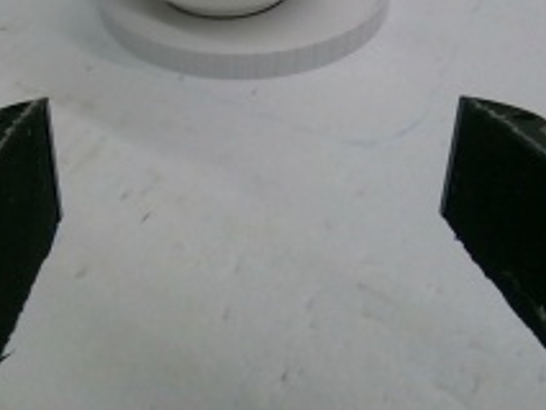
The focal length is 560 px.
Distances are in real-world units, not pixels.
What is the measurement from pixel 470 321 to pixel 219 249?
87 millimetres

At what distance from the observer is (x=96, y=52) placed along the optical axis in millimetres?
282

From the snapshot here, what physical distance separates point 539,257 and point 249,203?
5.42 inches

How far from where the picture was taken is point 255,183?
22.6cm

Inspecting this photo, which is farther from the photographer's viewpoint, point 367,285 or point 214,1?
point 214,1

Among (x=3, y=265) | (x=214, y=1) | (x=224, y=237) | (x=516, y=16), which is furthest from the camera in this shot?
(x=516, y=16)

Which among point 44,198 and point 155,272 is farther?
point 155,272

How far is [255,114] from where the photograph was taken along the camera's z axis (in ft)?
0.835

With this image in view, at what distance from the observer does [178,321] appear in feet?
0.609

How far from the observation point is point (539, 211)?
3.58 inches

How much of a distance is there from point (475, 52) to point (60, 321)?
23.5cm

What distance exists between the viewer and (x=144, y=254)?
201 millimetres

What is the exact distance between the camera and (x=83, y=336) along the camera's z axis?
180 mm

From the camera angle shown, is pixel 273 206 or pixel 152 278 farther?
pixel 273 206

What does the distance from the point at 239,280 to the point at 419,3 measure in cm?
21.0

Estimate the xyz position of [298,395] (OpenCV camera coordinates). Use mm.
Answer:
(7, 57, 173)

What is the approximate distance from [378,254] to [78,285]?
10.7cm

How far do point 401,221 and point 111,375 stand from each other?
11.7 centimetres

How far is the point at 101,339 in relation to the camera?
0.590ft

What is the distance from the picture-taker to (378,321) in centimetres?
19.0

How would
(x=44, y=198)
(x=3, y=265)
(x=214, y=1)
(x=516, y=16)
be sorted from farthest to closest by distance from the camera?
(x=516, y=16) > (x=214, y=1) > (x=44, y=198) > (x=3, y=265)

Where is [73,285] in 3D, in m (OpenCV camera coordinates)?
(-0.071, 0.029, 0.192)

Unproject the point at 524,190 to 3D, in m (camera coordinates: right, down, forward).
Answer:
(0.040, -0.002, 0.094)
